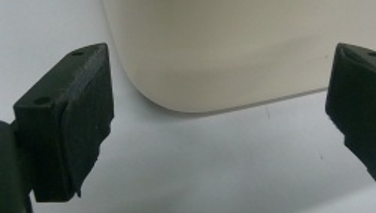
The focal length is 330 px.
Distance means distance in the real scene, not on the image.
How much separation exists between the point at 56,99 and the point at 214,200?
0.087 metres

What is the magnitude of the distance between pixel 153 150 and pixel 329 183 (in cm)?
8.2

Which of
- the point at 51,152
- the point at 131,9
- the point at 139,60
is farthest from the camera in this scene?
the point at 139,60

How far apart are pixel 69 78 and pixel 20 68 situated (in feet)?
0.300

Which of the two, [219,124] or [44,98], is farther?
[219,124]

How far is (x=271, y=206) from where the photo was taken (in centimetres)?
14.1

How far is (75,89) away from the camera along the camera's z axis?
81 mm

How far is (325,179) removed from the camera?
15.2 centimetres

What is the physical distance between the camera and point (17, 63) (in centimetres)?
15.9

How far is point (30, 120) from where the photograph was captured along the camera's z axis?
7.3 cm

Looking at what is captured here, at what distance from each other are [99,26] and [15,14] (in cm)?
4.5

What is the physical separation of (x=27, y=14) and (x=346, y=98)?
16.5 cm

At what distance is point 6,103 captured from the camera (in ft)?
0.485

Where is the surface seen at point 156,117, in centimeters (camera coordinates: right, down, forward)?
(-1.5, 0.5, 15.5)

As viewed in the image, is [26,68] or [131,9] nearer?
[131,9]

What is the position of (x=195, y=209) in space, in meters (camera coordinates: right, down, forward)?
(0.003, 0.041, 0.136)

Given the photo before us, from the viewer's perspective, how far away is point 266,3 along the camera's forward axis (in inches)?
3.57

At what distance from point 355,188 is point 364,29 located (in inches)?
2.98

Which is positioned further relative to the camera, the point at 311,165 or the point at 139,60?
the point at 311,165

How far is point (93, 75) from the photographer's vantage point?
0.089 metres

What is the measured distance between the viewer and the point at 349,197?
14.9cm

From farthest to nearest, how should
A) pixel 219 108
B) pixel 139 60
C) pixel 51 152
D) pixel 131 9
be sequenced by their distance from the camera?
pixel 219 108, pixel 139 60, pixel 131 9, pixel 51 152

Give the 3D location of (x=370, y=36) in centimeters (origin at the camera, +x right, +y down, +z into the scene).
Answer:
(7.3, -2.8, 12.6)
